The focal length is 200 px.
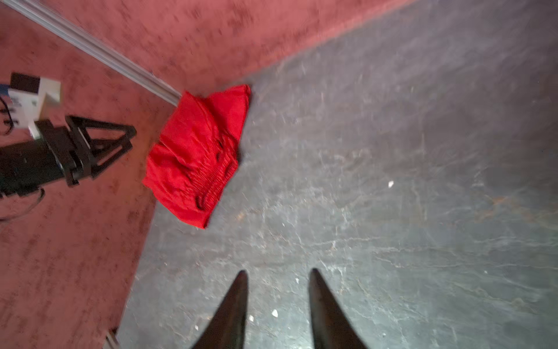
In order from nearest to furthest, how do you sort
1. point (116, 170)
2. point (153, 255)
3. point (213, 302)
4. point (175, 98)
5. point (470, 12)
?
point (470, 12)
point (213, 302)
point (153, 255)
point (116, 170)
point (175, 98)

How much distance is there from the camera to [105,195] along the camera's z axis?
1.910 ft

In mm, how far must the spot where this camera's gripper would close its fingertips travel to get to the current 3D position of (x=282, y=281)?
235

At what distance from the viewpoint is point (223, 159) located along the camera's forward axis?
436mm

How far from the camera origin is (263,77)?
48.9cm

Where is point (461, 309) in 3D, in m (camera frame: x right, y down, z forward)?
(0.178, 0.125, 0.187)

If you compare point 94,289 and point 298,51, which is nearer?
point 298,51

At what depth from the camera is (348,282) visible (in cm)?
24.9

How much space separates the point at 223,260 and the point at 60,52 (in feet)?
2.198

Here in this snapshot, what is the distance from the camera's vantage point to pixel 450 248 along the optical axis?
20.3 centimetres

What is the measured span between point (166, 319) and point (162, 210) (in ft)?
0.911

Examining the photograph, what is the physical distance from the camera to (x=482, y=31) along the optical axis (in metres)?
0.242

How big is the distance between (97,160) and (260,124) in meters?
0.288

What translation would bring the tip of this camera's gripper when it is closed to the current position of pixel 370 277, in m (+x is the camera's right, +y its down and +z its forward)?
(0.116, 0.071, 0.142)

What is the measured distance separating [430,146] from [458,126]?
34 millimetres

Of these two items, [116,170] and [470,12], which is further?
[116,170]

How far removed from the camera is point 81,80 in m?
0.551

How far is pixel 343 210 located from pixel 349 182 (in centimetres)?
3.8

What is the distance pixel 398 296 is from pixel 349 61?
13.30 inches

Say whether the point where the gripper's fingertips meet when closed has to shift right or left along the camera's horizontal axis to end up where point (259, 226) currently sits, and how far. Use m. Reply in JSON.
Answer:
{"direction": "left", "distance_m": 0.029}

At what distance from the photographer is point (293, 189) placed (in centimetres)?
33.9

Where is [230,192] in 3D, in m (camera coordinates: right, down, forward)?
(-0.099, 0.047, 0.435)

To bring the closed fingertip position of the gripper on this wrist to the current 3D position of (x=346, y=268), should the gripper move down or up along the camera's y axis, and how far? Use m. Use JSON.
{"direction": "down", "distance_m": 0.069}

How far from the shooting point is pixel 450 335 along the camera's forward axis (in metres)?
0.186

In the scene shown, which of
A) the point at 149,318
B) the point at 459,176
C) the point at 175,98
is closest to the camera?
the point at 459,176

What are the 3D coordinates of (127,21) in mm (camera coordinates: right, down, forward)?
(-361, -342, 477)
